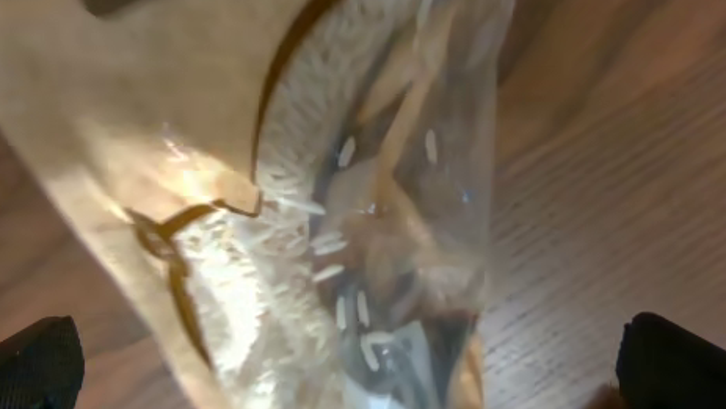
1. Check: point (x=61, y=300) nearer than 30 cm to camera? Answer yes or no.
Yes.
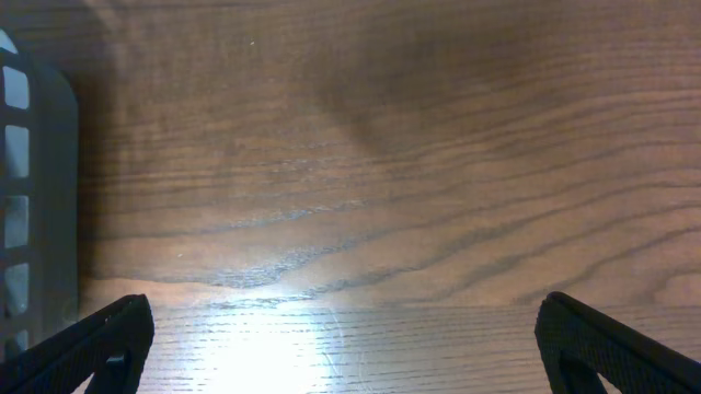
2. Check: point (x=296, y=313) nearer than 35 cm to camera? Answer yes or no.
Yes.
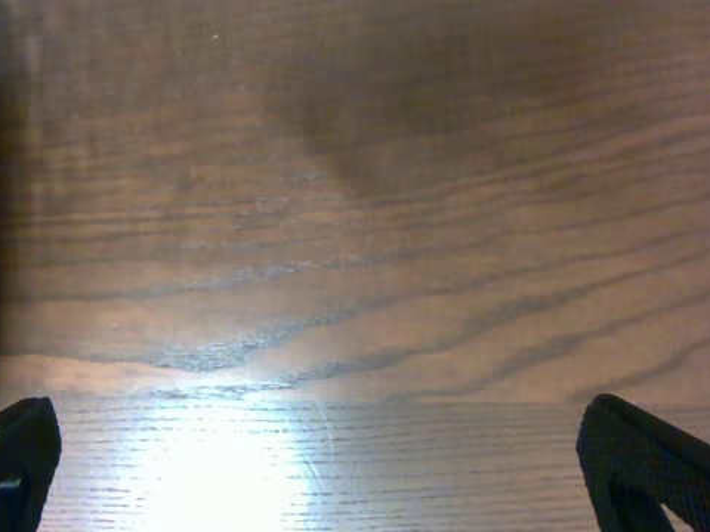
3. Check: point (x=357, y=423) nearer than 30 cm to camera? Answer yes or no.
Yes.
